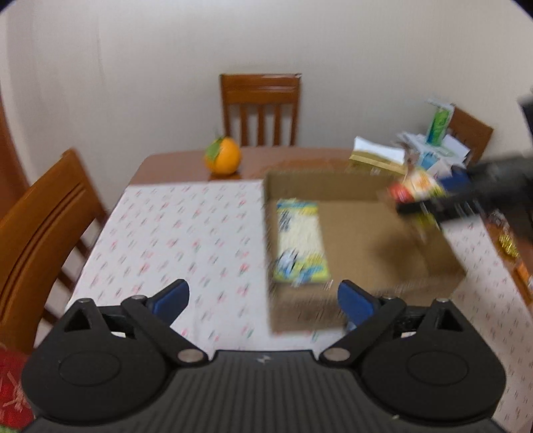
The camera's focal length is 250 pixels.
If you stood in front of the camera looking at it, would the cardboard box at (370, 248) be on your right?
no
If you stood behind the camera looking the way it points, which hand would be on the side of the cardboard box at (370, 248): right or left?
right
